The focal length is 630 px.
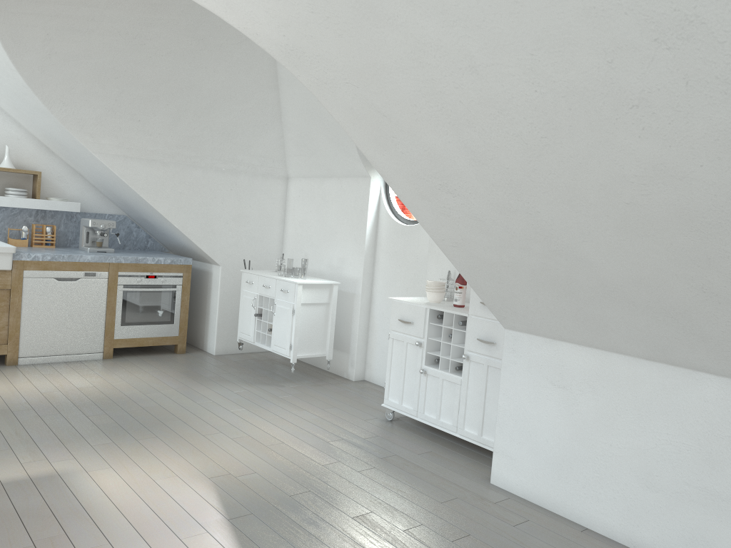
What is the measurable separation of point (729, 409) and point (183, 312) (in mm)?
4944

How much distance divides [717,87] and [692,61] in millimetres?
95

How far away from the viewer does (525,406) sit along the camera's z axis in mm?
3517

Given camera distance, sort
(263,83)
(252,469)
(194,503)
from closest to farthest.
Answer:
1. (194,503)
2. (252,469)
3. (263,83)

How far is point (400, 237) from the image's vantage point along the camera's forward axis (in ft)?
18.3

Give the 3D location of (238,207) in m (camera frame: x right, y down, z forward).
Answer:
(-1.30, -0.48, 6.44)

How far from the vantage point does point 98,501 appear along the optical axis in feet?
10.0

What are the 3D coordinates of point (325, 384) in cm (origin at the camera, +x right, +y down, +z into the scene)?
(-36, 115, 560)

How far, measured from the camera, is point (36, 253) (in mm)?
5422

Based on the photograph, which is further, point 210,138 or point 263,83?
point 210,138

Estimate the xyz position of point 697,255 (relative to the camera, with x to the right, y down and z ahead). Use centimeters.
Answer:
(114, 0, 217)

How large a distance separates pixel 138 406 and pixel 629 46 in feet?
13.4

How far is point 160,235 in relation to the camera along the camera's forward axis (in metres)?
6.74

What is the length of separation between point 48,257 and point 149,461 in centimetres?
269

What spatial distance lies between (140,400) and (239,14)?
3.22 metres

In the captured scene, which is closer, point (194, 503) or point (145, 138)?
point (194, 503)

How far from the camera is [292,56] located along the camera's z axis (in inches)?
99.5

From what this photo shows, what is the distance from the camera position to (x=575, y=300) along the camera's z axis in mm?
2906

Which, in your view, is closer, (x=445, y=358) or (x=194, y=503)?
(x=194, y=503)

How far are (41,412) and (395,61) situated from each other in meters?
3.54

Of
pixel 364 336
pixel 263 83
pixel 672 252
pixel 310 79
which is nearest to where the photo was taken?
pixel 672 252

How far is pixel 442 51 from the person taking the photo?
79.9 inches

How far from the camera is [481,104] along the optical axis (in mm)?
2138
